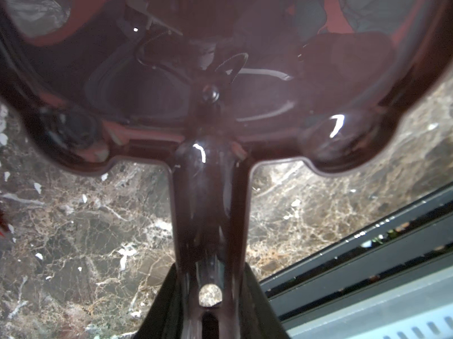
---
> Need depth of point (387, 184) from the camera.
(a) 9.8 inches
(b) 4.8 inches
(b) 4.8 inches
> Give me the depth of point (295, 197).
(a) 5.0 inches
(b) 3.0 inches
(a) 5.0 inches
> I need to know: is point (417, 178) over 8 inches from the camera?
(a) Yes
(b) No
(b) No
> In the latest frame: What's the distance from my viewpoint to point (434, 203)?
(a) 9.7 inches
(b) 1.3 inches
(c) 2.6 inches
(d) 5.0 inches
(d) 5.0 inches
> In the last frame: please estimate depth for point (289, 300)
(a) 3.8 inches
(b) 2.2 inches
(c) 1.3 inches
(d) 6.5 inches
(d) 6.5 inches
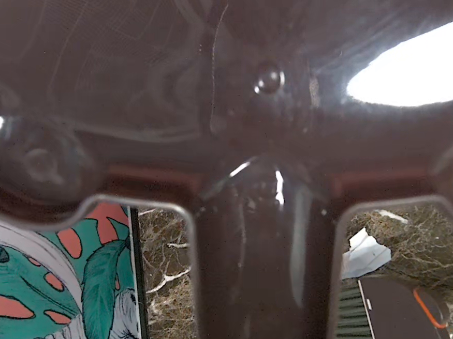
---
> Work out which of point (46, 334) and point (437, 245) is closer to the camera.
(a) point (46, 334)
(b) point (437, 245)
(b) point (437, 245)
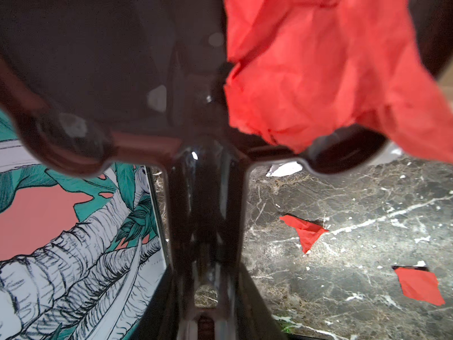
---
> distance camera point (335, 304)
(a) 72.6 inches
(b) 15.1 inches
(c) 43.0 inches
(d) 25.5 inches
(b) 15.1 inches
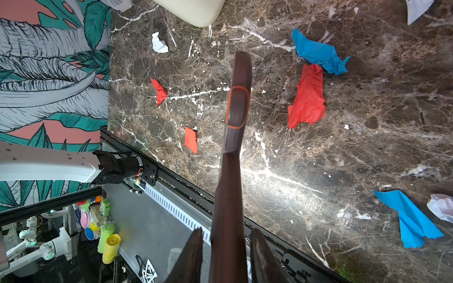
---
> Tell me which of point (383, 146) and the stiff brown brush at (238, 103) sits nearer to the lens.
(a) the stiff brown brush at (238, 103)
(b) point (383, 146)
(a) the stiff brown brush at (238, 103)
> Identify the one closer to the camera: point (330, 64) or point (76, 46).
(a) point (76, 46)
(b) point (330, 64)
(b) point (330, 64)
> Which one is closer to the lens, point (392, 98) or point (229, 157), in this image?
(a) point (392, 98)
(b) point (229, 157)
(b) point (229, 157)
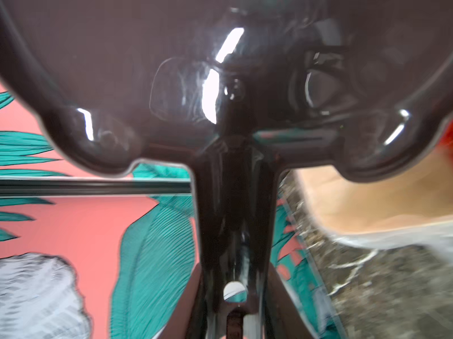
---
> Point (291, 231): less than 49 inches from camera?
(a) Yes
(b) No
(a) Yes
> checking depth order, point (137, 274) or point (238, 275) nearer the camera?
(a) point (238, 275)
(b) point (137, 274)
(a) point (238, 275)
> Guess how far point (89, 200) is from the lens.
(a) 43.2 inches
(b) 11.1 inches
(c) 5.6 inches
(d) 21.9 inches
(d) 21.9 inches
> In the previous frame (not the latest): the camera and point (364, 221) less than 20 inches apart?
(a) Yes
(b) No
(a) Yes
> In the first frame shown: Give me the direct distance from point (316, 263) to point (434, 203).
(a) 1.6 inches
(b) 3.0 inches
(b) 3.0 inches
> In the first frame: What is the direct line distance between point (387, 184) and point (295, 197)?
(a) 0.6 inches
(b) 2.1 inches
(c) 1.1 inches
(b) 2.1 inches
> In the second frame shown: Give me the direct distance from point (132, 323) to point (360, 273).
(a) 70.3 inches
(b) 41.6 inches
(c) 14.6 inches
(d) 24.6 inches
(c) 14.6 inches
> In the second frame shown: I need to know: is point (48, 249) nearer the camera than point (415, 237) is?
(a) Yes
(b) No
(b) No
